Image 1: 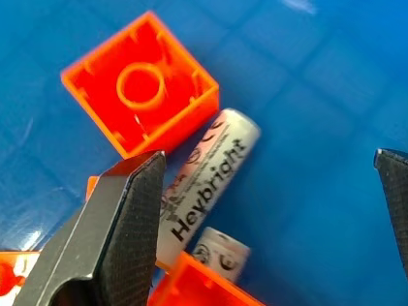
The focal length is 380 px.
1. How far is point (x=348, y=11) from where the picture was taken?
5.7 in
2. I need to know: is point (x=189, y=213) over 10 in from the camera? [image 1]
Nope
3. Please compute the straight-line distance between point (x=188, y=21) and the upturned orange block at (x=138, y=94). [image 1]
1.7 in
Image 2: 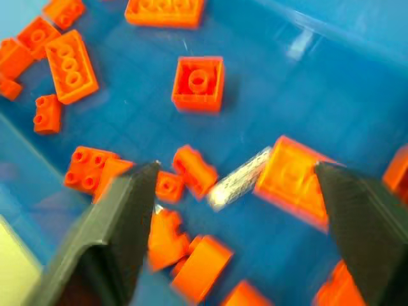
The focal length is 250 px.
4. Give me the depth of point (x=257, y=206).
5.8 in
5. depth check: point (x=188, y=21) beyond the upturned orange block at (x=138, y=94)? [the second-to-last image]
Yep
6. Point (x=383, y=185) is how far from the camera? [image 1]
4.0 in
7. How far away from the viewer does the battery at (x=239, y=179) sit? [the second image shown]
5.9 in
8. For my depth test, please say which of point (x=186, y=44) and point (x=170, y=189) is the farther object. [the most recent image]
Point (x=186, y=44)
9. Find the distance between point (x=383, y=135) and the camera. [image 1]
5.2 in
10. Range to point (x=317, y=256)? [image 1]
4.8 in
